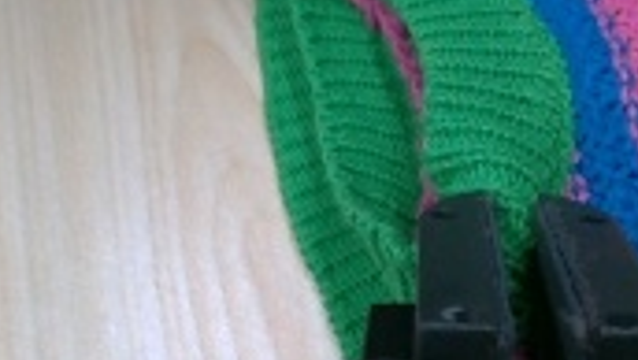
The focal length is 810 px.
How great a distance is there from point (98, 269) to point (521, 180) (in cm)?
9.5

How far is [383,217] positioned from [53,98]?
10.5 centimetres

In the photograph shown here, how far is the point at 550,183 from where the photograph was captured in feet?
0.355

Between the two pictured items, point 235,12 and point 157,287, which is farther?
point 235,12

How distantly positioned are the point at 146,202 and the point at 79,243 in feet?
0.051

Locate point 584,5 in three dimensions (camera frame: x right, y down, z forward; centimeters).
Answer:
(4.5, -2.9, 13.2)

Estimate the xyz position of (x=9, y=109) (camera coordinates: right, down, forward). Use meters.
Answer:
(-0.070, -0.016, 0.198)

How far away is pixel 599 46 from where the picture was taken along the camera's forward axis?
0.124 meters

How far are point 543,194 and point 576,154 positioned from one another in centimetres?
1.5

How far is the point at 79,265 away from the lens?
0.554 feet

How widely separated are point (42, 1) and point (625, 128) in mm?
156

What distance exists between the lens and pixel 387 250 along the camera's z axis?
11.5 cm

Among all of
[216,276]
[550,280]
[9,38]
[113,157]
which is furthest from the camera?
[9,38]

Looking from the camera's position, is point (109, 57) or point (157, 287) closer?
point (157, 287)

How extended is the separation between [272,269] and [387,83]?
0.041 metres

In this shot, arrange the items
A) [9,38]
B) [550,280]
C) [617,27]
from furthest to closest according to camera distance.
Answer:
[9,38], [617,27], [550,280]

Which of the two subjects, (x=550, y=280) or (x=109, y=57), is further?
(x=109, y=57)

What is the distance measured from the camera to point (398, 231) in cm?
11.6

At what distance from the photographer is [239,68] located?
7.22 inches

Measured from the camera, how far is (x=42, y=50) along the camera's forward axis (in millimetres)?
205

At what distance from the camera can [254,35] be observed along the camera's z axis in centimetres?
18.7

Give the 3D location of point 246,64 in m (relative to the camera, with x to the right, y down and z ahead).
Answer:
(-0.015, -0.025, 0.183)

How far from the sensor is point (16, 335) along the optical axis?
16.5 cm
